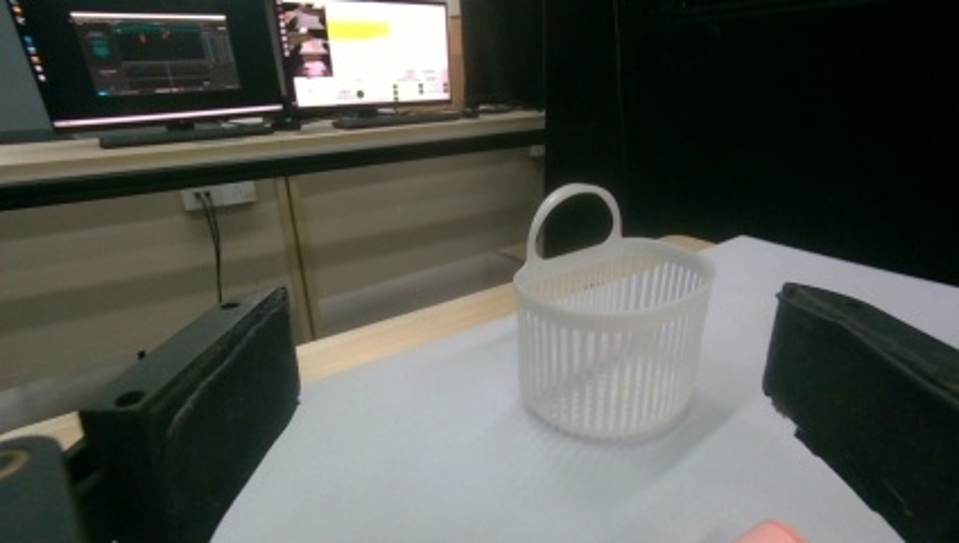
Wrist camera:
### Hey, how wide's the white basket?
(A) 7.1 centimeters (B) 11.4 centimeters
B

### What is the distance between the camera and the white basket?
(A) 26.5 centimeters (B) 14.2 centimeters (C) 7.6 centimeters (D) 49.6 centimeters
A

